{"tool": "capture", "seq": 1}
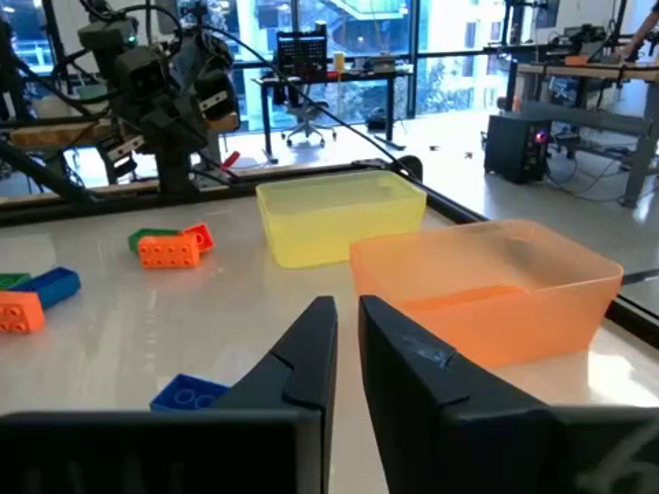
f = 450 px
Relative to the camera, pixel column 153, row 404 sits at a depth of 29 centimetres.
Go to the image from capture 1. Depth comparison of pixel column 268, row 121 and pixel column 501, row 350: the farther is pixel column 268, row 121.
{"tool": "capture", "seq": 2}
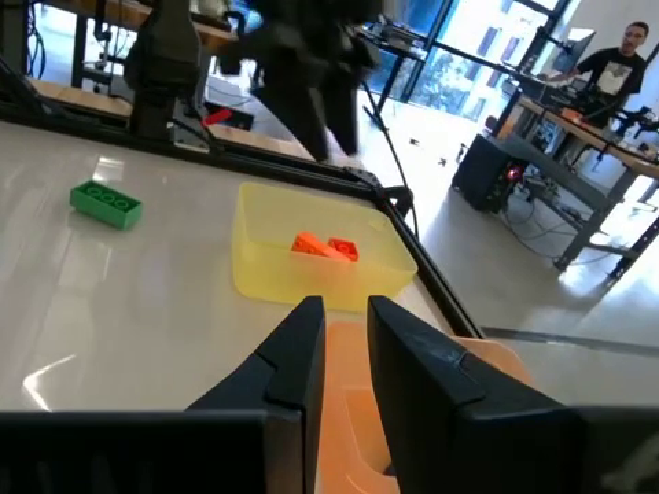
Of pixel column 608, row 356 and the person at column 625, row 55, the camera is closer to pixel column 608, row 356.
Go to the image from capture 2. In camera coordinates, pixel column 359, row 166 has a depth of 82 centimetres.
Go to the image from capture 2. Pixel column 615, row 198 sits 290 centimetres from the camera.
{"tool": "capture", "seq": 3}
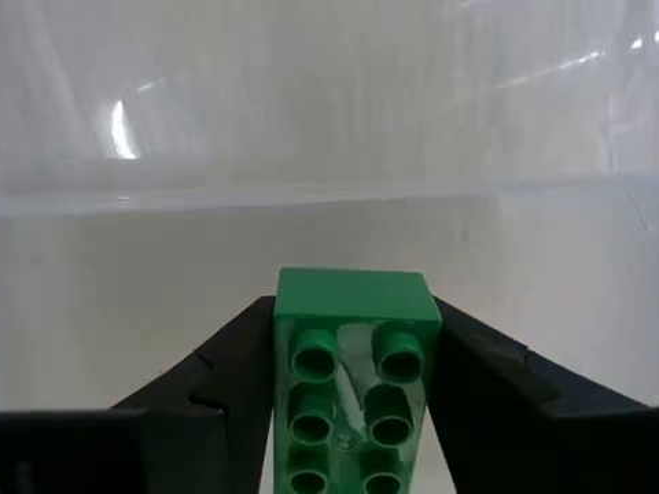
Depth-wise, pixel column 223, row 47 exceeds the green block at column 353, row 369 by 4 centimetres.
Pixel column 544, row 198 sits 16 centimetres from the camera.
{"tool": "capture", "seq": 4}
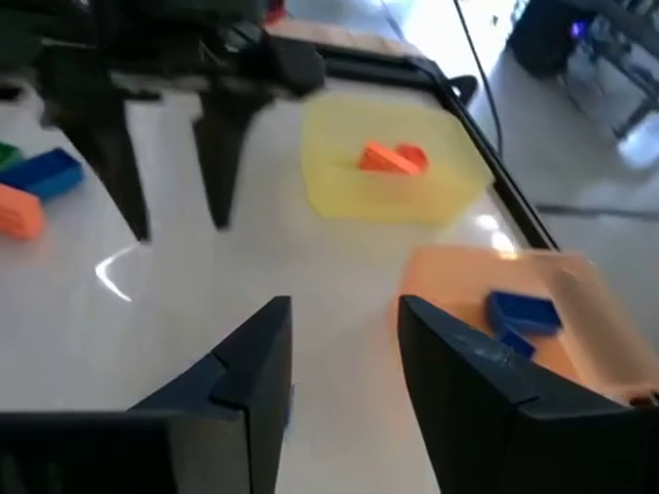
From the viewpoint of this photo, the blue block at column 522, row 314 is 39 centimetres away.
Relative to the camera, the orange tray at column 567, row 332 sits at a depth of 42 centimetres.
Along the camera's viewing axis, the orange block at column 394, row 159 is 48 centimetres out.
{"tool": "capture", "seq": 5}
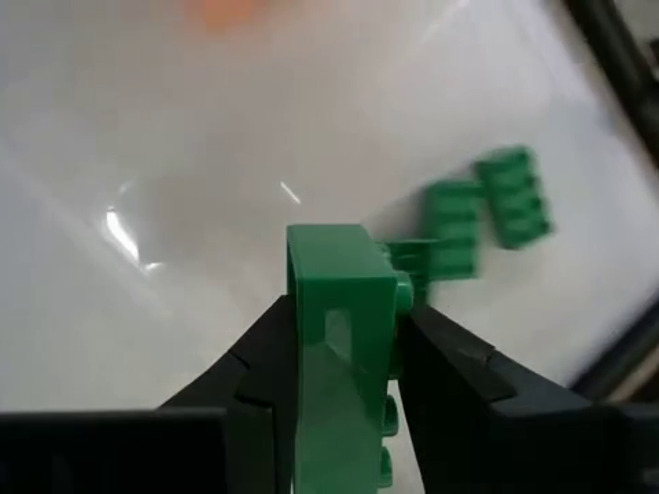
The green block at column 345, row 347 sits 9 centimetres from the camera.
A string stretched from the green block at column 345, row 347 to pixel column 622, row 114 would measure 35 centimetres.
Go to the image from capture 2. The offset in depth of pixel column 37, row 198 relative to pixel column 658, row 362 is -203 centimetres.
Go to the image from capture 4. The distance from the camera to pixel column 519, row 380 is 7 centimetres.
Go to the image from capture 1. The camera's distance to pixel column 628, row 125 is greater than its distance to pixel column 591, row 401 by 260 centimetres.
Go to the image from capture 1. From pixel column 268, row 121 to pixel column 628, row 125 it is 287 centimetres.
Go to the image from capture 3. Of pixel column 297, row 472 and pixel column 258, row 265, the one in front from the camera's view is pixel column 297, row 472.
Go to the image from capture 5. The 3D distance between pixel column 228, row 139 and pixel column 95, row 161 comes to 8 centimetres.
